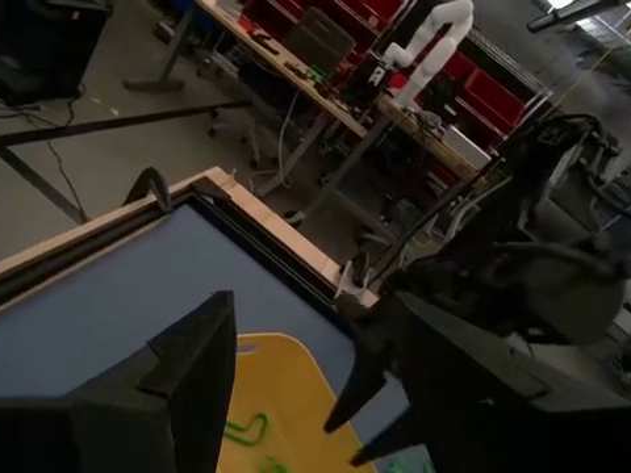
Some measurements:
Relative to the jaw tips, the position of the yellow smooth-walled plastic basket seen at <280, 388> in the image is lower.
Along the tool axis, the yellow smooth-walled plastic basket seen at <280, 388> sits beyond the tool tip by 28.3 cm.
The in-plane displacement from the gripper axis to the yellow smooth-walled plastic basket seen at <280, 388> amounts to 0.9 cm to the left and 25.4 cm down.
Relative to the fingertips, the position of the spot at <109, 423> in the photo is lower.
